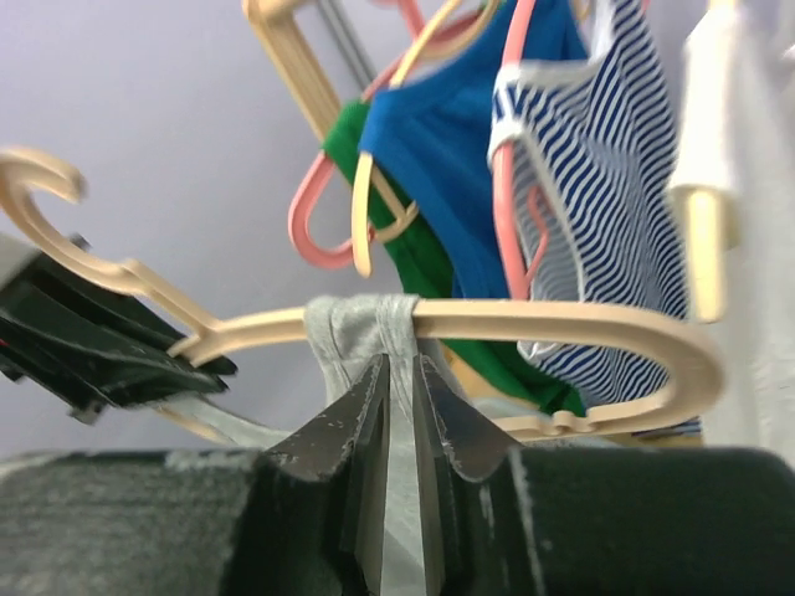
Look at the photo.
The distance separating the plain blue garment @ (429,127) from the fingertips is 0.285 metres.
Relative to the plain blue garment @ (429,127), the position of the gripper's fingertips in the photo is lower.
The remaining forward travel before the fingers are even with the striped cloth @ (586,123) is 0.214 metres.
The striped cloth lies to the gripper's right.
